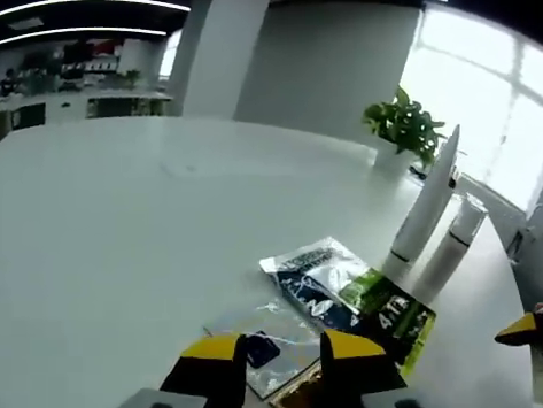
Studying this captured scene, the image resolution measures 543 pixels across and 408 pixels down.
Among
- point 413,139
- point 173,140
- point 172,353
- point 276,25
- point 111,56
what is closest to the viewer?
point 172,353

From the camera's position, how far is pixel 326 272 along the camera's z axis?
0.723 ft

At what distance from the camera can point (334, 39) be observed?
2342mm

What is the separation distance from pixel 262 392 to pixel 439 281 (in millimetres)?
208

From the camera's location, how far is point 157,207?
0.828 feet

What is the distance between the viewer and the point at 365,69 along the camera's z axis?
2.177 metres

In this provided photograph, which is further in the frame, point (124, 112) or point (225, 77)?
point (225, 77)

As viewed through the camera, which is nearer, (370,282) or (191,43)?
(370,282)

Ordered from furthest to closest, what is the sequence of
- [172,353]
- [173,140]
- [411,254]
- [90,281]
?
[173,140] → [411,254] → [90,281] → [172,353]

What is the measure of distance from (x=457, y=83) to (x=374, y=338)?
255.2cm

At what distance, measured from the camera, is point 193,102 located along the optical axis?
2331 millimetres

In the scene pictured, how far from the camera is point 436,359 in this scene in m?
0.142

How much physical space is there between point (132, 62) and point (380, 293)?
555.6cm

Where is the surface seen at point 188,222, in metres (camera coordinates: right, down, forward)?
(-0.086, 0.018, 0.243)

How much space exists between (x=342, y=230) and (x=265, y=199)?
0.116 metres

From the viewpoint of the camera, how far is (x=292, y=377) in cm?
11.9

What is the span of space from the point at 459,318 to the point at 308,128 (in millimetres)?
2773

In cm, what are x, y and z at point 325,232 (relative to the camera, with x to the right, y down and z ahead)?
(6.8, 3.6, 30.1)

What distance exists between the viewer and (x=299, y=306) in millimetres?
177

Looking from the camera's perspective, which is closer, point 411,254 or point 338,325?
point 338,325

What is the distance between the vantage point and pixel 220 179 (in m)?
0.369

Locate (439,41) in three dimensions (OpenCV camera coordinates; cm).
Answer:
(164.5, -168.8, 160.1)

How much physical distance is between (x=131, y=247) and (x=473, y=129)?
2.529 metres
